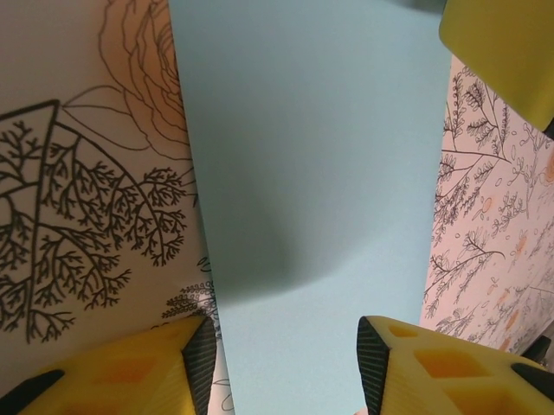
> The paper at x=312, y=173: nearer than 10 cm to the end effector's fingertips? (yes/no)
Yes
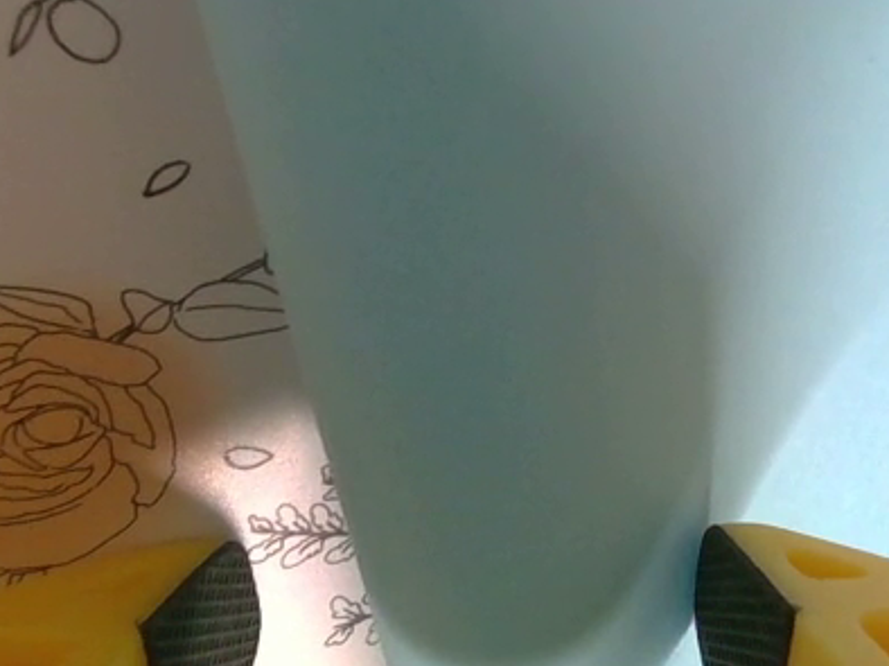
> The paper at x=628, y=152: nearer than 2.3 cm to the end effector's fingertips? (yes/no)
No
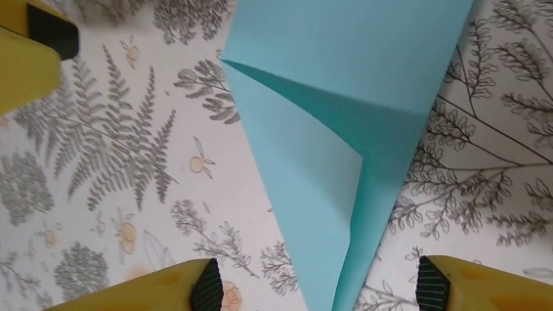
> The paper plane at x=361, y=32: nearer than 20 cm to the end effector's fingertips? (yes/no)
Yes
